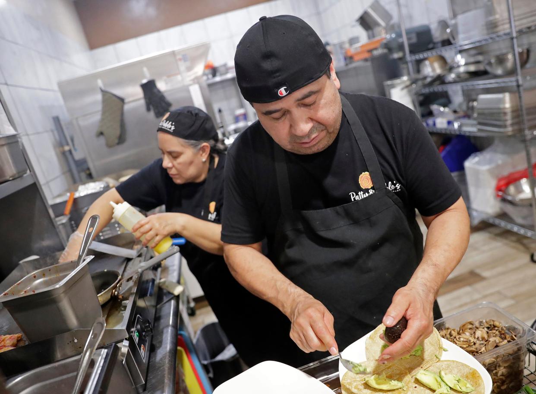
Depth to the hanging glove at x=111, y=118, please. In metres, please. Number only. 3.618
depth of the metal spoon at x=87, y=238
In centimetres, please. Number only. 155.8
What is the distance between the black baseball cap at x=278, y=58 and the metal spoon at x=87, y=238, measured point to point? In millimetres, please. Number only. 669
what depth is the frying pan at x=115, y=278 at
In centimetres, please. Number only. 166.2
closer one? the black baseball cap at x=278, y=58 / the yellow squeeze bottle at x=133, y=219 black baseball cap
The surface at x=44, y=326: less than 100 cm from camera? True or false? false
